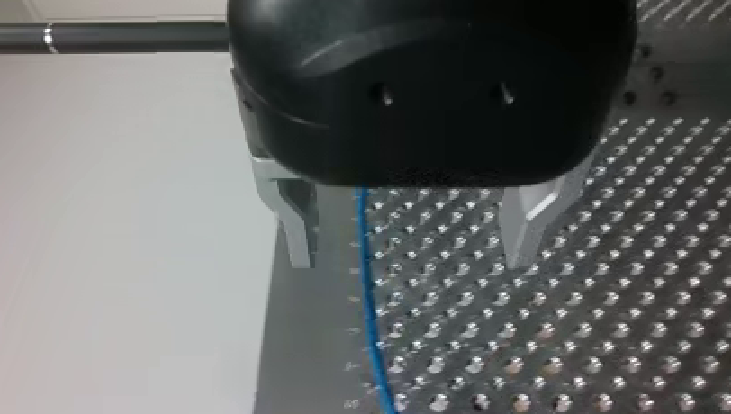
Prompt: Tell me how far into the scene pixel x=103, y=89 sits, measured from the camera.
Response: 477 millimeters

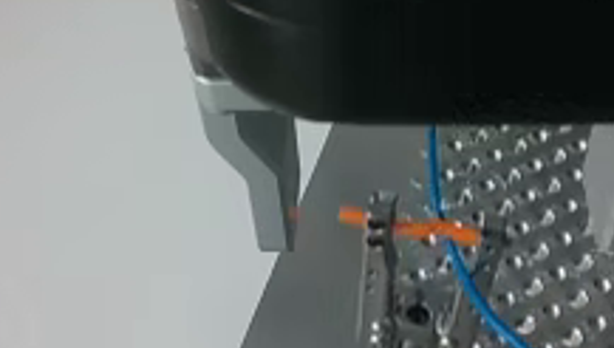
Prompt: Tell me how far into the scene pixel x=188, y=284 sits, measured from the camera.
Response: 380 millimeters

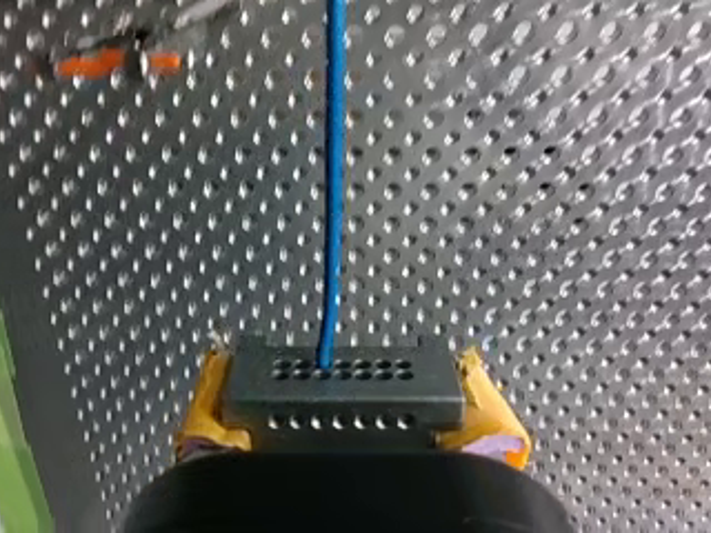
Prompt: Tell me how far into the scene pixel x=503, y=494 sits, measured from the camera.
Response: 79 millimeters

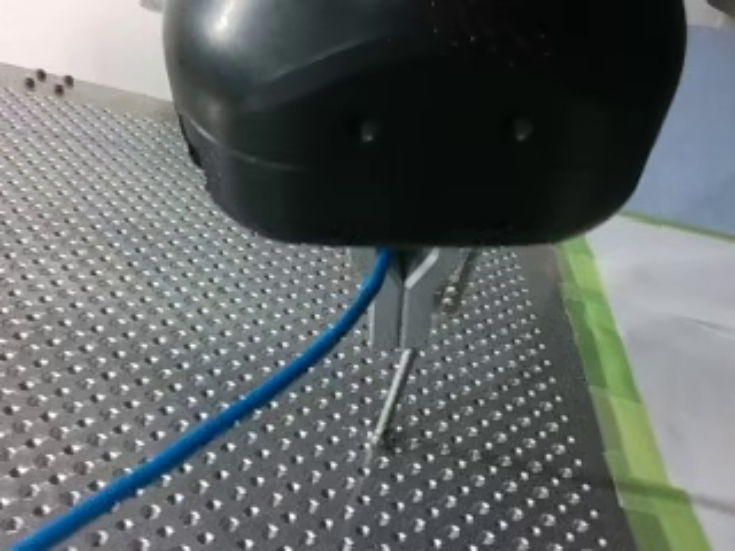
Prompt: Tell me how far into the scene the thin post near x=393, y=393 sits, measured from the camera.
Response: 404 millimeters

